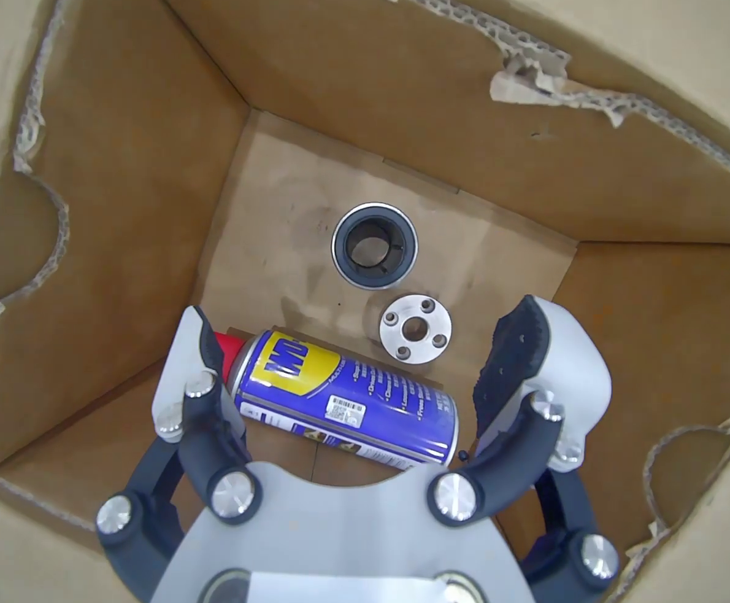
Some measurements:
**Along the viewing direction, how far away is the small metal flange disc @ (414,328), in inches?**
9.4in or so.

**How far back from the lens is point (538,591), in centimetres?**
5.7cm from the camera.

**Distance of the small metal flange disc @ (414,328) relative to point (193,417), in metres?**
That's roughly 0.187m.

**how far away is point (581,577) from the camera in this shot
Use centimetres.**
I'd estimate 5.8cm.

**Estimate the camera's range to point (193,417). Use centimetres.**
Depth: 7.2cm.

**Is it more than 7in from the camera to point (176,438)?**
no

